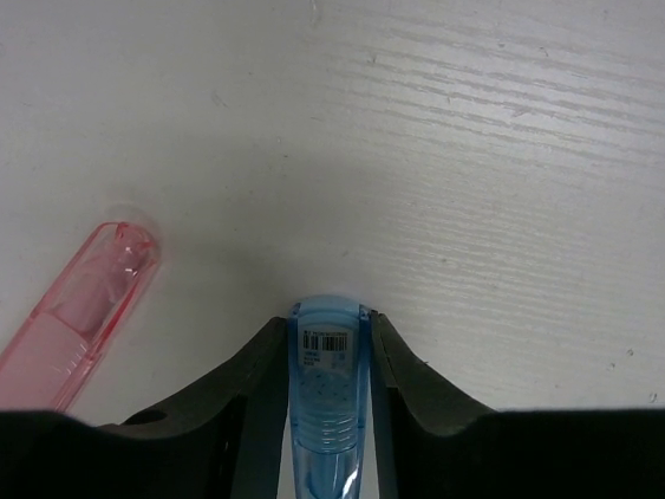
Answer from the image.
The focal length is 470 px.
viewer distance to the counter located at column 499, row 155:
5 in.
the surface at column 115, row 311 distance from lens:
6 in.
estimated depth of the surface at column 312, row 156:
6 in.
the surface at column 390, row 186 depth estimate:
6 in.
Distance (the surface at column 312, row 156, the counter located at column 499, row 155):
2 in.
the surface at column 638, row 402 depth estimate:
6 in.
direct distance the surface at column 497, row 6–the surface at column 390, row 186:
2 in.
